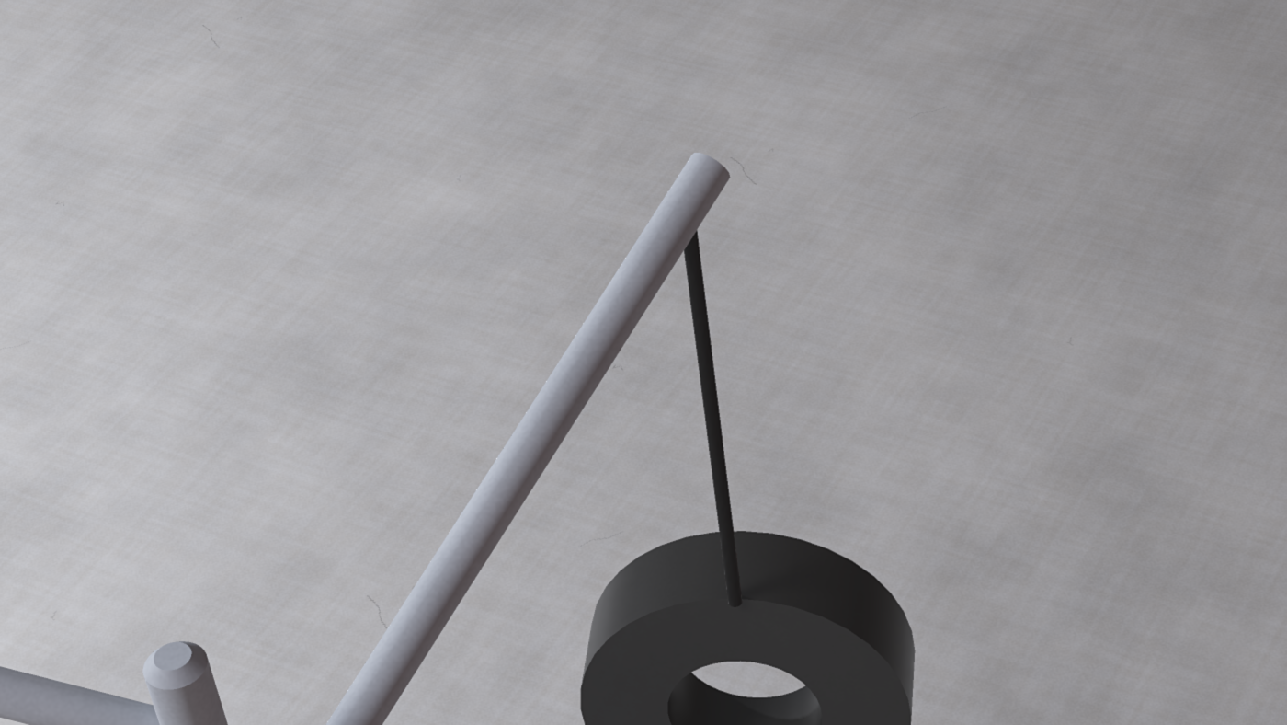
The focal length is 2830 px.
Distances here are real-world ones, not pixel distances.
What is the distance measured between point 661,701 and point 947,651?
29.7 cm

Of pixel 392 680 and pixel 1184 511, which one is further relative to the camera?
pixel 1184 511

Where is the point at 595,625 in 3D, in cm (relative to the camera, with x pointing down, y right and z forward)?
(5.4, -1.0, 58.7)

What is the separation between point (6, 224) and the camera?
1.084m

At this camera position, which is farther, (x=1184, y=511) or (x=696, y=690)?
(x=1184, y=511)

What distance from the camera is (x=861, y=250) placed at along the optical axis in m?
1.016

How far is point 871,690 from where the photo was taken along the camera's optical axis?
57.4cm

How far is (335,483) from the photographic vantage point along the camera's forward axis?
953mm

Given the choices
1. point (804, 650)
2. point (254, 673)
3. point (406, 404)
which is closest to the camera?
point (804, 650)

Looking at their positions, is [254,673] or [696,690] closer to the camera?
[696,690]

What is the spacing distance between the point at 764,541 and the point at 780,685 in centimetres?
29.7

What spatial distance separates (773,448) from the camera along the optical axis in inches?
37.13

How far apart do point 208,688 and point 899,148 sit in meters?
0.670

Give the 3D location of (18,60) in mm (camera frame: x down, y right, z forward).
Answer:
(-125, -258, 1169)

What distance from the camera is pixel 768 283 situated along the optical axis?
1.008 metres

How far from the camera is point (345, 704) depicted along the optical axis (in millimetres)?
463

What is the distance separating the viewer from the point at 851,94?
1089mm

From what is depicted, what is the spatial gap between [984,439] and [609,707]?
0.372m

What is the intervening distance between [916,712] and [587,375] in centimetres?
39.2

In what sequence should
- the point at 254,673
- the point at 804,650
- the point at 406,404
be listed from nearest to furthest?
1. the point at 804,650
2. the point at 254,673
3. the point at 406,404

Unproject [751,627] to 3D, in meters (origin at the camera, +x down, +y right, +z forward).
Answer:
(0.053, 0.022, 0.566)

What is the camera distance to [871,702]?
1.891ft

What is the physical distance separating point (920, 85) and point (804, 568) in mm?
545
